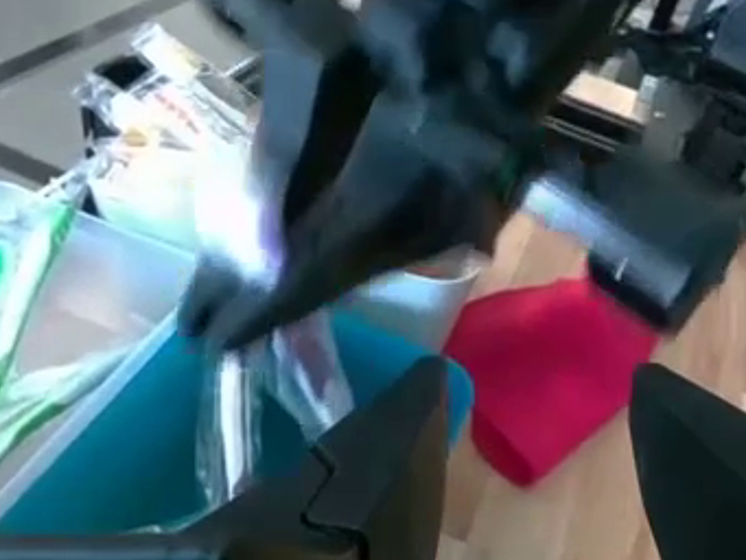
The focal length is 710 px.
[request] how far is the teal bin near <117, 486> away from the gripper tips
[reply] 21.9 cm
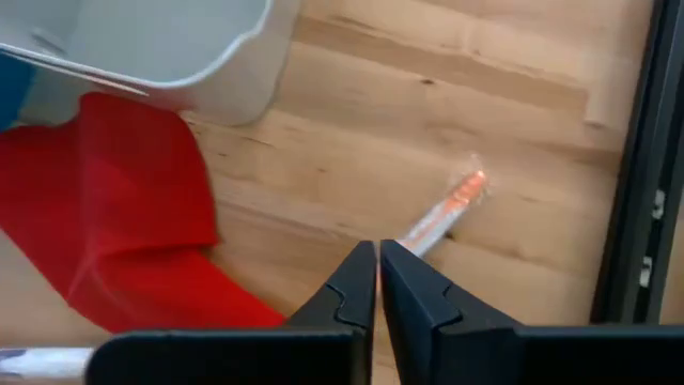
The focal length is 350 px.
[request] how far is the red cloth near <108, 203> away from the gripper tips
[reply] 14.2 cm
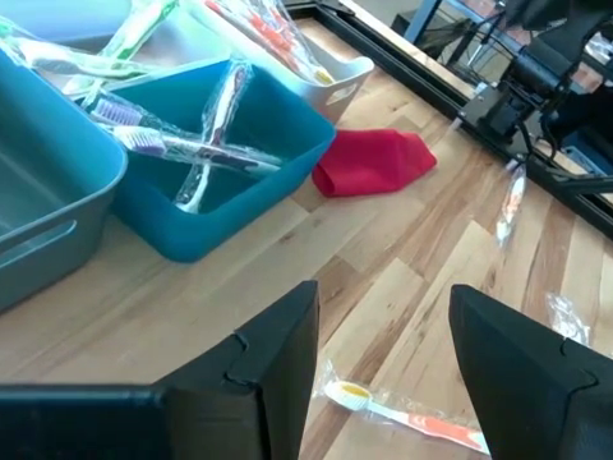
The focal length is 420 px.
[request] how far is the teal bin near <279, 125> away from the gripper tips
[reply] 33.2 cm
